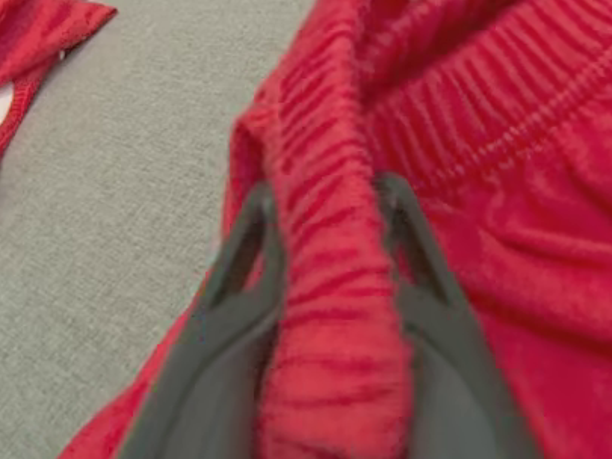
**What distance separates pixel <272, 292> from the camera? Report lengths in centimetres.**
8.3 centimetres.

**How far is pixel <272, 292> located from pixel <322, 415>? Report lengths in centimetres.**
1.6 centimetres.

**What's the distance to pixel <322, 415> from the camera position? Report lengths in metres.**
0.073 metres.

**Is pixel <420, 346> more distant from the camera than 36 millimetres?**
Yep.

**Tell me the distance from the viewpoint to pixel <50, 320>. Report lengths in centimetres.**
24.9 centimetres.

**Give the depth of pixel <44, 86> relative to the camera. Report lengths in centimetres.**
38.3 centimetres.

